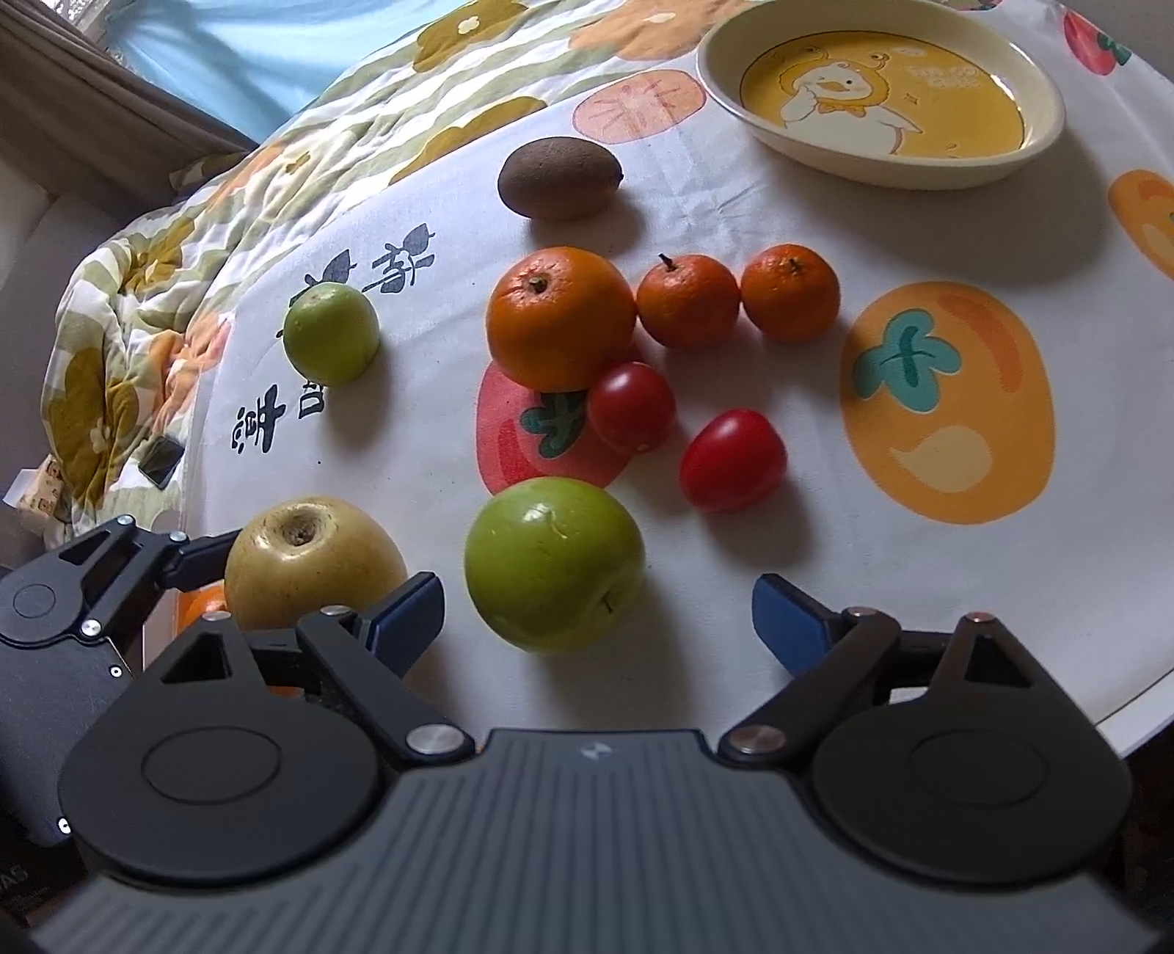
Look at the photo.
The horizontal direction the kiwi must move in the image to reach the cream bowl located at <881, 96> is right.
The kiwi is the target; the vertical direction the small green fruit located at <331, 335> needs to travel in the image is up.
the depth move for the green apple to reach the small green fruit located at <331, 335>, relative to the camera, is farther
The cream bowl located at <881, 96>, as compared with the green apple, is found further to the right in the image.
Carrying the cream bowl located at <881, 96> to the small green fruit located at <331, 335> means a horizontal move to the left in the frame.
The small green fruit located at <331, 335> is the target; the vertical direction the green apple needs to travel in the image is up.
Distance to the camera of the cream bowl located at <881, 96>, compared with the green apple: farther.
